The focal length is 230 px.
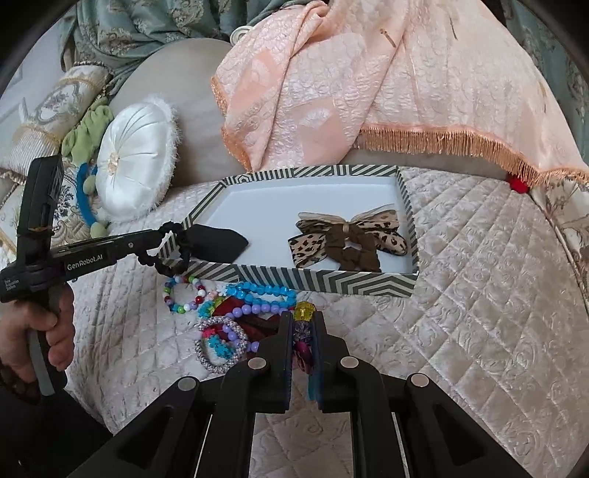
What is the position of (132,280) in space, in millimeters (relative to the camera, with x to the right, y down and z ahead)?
(-288, 35, 321)

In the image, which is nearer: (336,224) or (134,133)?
(336,224)

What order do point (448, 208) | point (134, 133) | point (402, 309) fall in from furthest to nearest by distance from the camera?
point (134, 133) → point (448, 208) → point (402, 309)

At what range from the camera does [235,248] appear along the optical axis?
28.2 cm

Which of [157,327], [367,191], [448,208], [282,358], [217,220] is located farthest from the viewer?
[217,220]

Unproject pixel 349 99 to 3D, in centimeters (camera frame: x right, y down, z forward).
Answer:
(9.5, -28.8, 32.3)

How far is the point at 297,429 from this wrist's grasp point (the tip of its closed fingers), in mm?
90

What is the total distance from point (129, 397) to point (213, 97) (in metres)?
0.629

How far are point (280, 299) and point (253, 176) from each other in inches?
10.70

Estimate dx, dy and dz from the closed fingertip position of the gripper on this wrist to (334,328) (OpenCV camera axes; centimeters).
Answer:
(3.3, 2.5, 6.9)

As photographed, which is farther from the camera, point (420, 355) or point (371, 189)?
point (371, 189)

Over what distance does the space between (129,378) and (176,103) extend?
65.0 centimetres

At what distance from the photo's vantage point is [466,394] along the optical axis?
119 millimetres

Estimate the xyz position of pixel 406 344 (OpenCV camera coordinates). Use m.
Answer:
(0.094, 0.072, 0.168)

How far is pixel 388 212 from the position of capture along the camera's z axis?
0.785ft

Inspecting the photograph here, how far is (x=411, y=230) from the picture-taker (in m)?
0.221

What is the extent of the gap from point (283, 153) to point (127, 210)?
45.2 centimetres

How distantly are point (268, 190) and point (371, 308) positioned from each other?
29.7 cm

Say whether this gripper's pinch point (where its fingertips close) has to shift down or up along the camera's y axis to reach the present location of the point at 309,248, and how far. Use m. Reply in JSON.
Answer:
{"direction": "up", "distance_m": 0.051}

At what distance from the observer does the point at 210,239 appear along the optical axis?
0.289m

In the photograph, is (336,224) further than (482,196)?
No

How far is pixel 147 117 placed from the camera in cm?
41.4

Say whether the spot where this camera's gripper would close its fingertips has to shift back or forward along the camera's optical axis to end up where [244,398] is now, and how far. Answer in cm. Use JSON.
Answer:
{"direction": "back", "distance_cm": 7.0}

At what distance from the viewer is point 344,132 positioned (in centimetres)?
36.9

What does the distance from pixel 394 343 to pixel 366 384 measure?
0.128m

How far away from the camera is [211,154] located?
1.799ft

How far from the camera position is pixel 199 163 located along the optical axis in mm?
577
